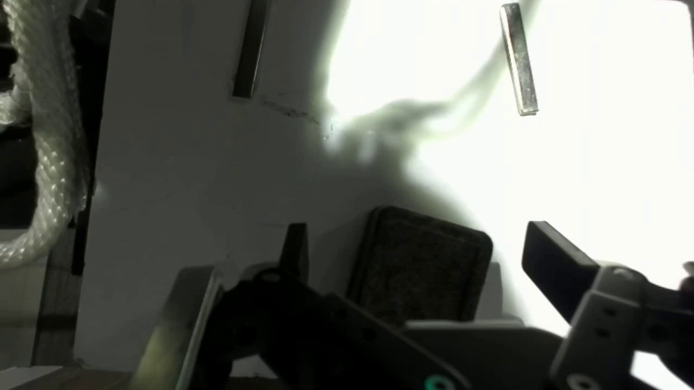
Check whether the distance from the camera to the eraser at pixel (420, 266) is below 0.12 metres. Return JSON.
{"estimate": false}
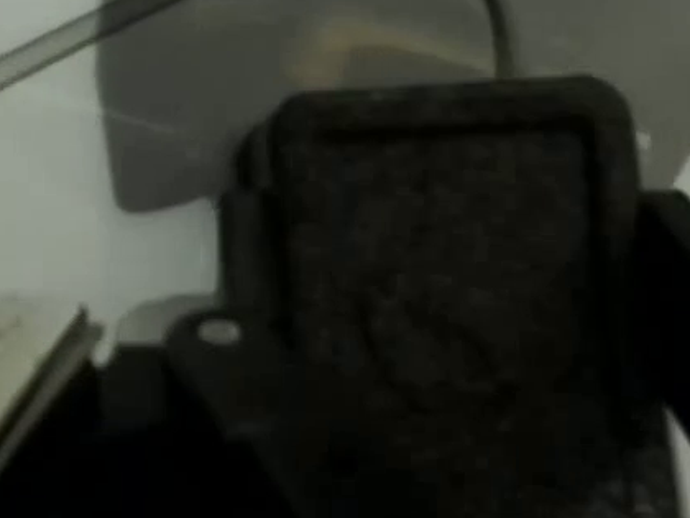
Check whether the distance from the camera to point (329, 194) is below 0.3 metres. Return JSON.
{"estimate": true}
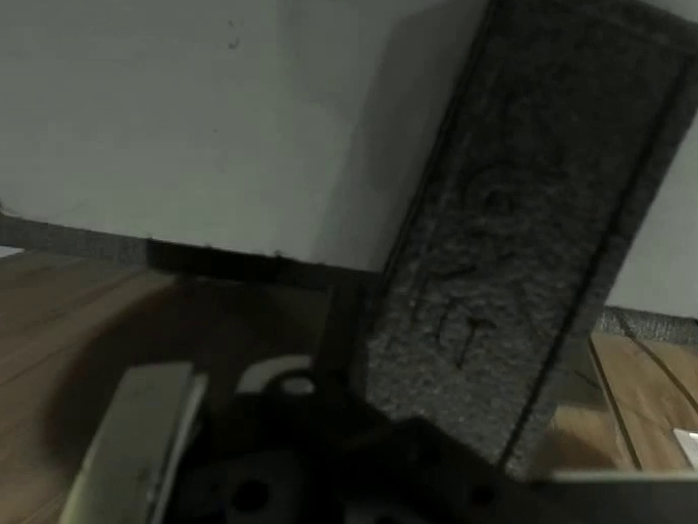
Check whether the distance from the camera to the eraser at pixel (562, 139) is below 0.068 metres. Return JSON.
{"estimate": false}
